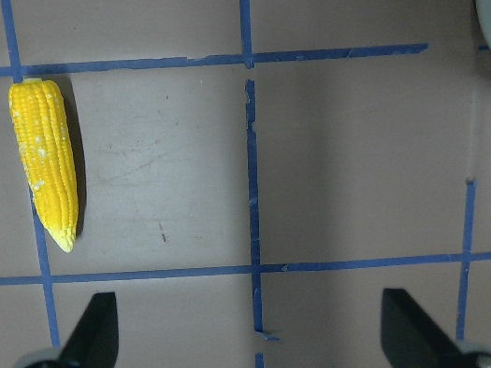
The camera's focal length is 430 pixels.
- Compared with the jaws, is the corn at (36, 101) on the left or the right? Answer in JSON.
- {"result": "left"}
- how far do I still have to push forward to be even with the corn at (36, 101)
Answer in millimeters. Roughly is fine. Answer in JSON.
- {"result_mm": 259}
